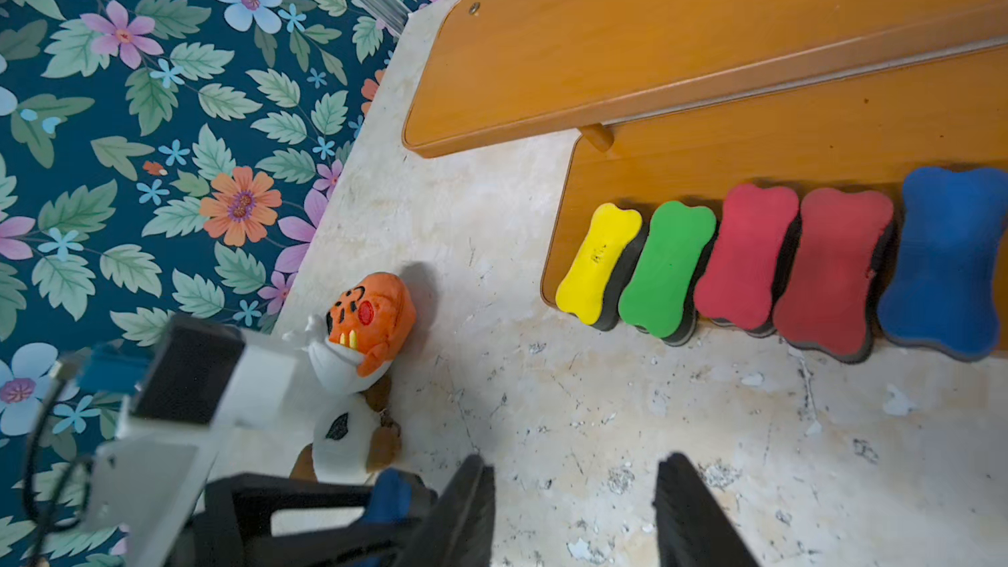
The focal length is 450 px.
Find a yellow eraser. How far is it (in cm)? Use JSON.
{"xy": [613, 224], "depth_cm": 27.9}
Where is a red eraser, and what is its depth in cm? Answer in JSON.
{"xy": [734, 289], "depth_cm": 21.9}
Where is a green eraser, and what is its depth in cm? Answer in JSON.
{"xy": [658, 308], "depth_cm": 23.9}
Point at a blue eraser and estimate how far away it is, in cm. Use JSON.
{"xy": [938, 297], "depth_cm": 17.1}
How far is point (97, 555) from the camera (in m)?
0.527
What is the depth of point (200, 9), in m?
0.612
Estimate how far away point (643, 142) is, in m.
0.319
